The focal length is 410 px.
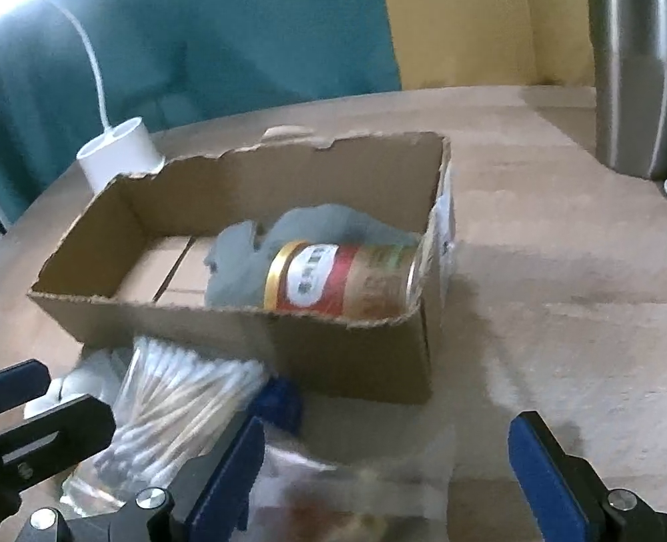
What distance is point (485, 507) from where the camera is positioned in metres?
0.13

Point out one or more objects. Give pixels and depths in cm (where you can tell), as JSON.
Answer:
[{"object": "clear snack bag", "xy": [352, 531]}, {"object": "steel tumbler", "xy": [639, 71], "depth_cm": 19.6}, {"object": "open cardboard box", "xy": [352, 364], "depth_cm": 15.5}, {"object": "grey cloth", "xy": [319, 227], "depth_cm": 22.3}]

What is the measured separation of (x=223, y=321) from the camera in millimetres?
155

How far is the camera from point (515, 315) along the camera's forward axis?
0.633ft

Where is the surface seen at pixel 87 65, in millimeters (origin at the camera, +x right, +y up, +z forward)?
(-403, 334, 512)

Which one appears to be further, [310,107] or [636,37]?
[310,107]

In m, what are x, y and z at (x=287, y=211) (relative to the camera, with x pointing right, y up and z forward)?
(-0.031, 0.039, 0.268)

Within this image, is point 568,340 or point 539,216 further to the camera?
point 539,216

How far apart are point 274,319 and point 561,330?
13.8 centimetres

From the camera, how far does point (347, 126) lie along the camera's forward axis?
0.42 m

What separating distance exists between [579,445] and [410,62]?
0.45m

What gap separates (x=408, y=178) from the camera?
22.7 cm

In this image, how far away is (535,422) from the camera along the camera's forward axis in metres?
0.09

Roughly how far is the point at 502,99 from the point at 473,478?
1.297ft

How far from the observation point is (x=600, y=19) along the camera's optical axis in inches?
7.87

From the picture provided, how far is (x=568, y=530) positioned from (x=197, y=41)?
59.3cm

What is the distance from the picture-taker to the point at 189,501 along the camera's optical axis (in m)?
0.07
